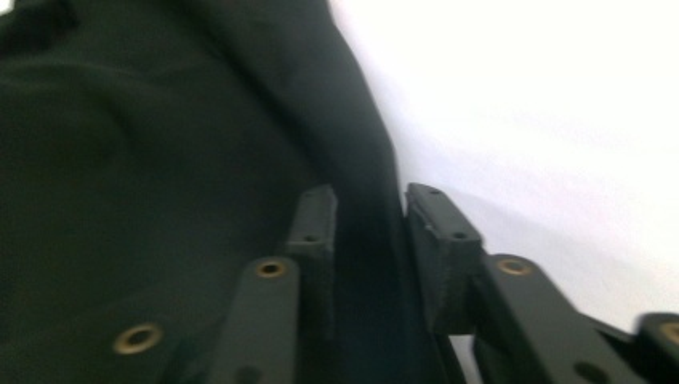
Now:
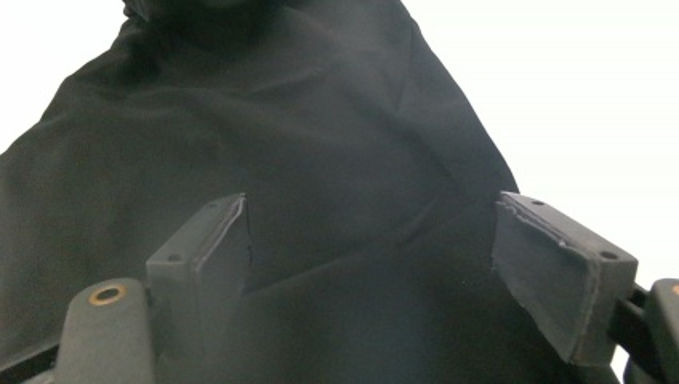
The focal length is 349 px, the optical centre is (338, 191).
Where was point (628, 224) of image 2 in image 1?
[455, 130]
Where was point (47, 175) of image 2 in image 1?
out of view
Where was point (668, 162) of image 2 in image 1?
[495, 74]
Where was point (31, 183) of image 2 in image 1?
out of view
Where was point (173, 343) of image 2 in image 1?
on the gripper
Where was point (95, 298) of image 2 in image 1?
on the gripper
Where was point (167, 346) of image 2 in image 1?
on the gripper
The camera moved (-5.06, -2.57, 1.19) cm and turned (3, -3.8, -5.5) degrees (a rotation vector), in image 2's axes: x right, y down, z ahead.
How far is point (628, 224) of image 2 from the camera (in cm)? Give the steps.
Same point in image 1: (455, 130)
Lens distortion: small
With the camera's turn undone = (455, 130) rotated by (-3, 3.8, 5.5) degrees = (485, 160)
Disparity in x = 485 - 628 = -143 px
Pixels from centre = 485 - 338 = 147 px
Depth = (focal length × move right - pixels from centre × move ahead) / disparity = (349 × (-5.06) - 147 × 1.19) / (-143) = (-1765.94 - 174.93) / (-143) = -1940.87 / (-143) = 13.6 cm
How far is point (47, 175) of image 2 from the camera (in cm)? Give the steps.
Same point in image 1: out of view, so can't triangulate
Estimated depth ≈ 17.1 cm
